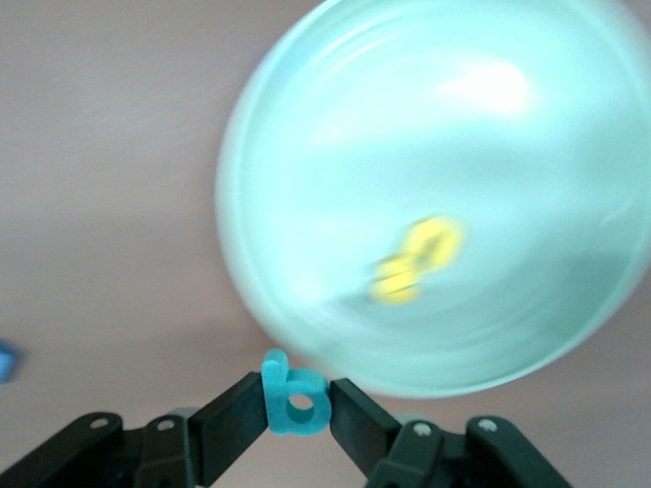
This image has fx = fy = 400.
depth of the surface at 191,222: 0.211m
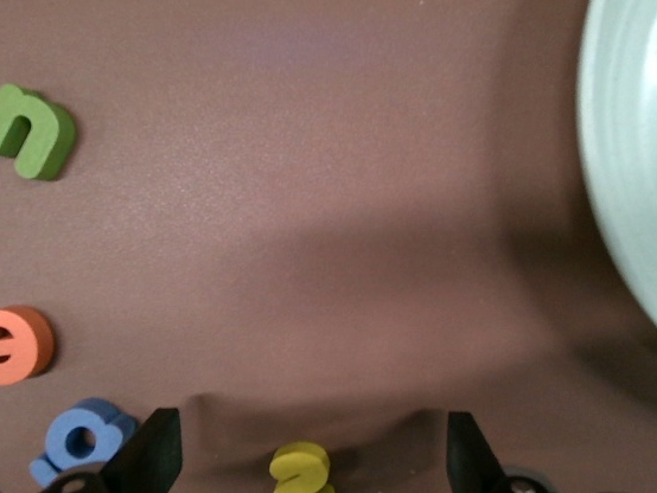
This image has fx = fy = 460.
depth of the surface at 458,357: 0.149m
